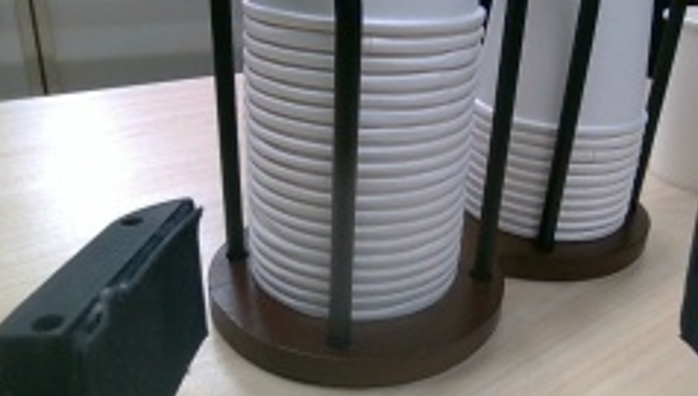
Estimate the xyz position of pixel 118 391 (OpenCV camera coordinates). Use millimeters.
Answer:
(-26, 22, 72)

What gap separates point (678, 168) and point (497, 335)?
0.194 meters

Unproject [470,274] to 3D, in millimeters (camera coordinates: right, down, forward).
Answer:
(45, 28, 231)

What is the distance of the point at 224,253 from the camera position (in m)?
0.238

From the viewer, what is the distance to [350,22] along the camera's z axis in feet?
0.494

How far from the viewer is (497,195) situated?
0.712 ft

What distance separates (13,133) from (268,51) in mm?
269

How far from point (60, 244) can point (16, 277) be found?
0.087ft

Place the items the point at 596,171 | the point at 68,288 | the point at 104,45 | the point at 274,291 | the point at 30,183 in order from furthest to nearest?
1. the point at 104,45
2. the point at 30,183
3. the point at 596,171
4. the point at 274,291
5. the point at 68,288

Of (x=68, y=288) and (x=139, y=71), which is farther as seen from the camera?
(x=139, y=71)

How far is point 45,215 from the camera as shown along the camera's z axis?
291mm

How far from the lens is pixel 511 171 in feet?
0.827

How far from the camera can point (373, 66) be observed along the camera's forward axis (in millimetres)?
170

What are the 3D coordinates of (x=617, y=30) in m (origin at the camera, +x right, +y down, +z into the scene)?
(0.099, -0.061, 0.228)

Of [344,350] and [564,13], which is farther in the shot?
[564,13]

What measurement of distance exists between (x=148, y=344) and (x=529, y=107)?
19.4 centimetres

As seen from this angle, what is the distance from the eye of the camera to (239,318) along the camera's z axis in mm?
203

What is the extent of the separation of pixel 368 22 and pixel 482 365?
0.114 metres

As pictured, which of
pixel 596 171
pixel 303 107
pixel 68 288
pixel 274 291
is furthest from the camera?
pixel 596 171

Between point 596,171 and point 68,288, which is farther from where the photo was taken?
point 596,171

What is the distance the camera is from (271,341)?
0.194m

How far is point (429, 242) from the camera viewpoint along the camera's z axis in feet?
0.663

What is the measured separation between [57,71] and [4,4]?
7.16 inches
